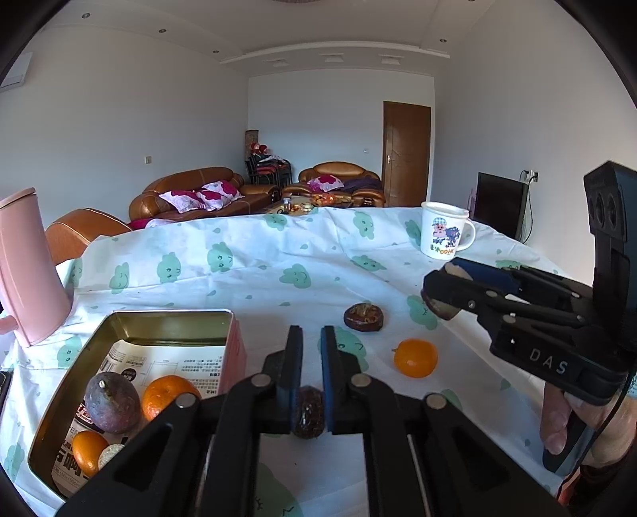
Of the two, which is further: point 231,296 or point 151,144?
point 151,144

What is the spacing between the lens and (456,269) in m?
0.150

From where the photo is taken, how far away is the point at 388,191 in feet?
13.461

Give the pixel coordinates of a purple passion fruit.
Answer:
[113,402]

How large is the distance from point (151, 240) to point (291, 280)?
10.62 inches

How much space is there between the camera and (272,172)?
3.853 metres

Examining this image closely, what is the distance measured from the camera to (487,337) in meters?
0.220

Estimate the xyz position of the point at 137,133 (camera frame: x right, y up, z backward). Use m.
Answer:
(-1.959, 1.559, -1.867)

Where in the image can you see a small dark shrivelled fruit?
(308, 413)

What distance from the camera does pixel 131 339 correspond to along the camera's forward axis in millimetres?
207

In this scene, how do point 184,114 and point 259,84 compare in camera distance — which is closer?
point 184,114

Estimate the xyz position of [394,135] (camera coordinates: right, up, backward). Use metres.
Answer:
(1.474, 2.434, -3.656)

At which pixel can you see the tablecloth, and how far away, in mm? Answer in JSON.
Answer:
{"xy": [254, 274], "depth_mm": 364}

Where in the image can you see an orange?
[169, 399]

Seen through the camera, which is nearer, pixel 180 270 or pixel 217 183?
pixel 180 270

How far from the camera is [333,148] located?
3960 millimetres

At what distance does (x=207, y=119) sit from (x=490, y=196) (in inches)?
149.34

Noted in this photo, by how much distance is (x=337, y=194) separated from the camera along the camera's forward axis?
3061 mm

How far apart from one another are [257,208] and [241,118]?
2.343 metres

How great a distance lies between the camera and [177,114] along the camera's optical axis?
2369 mm

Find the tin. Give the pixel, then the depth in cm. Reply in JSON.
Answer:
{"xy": [167, 318], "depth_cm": 20.2}

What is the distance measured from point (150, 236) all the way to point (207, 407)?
412 mm

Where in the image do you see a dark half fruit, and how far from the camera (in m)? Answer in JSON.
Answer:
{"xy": [364, 316], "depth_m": 0.245}
